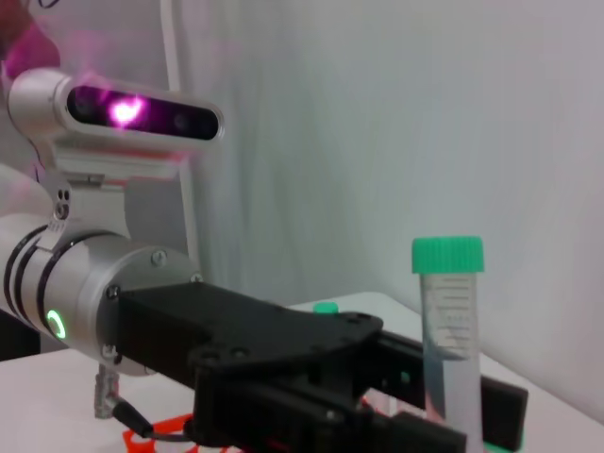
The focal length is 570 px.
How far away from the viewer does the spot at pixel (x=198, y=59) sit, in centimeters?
137.3 centimeters.
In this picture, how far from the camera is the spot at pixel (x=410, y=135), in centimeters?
67.6 centimeters.
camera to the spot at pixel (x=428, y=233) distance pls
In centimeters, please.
66.5 centimeters.
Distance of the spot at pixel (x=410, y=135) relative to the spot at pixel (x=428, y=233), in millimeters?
118 millimeters.
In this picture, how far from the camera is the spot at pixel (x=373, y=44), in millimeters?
723 millimeters.
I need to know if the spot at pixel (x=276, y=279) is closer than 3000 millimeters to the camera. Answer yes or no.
Yes.
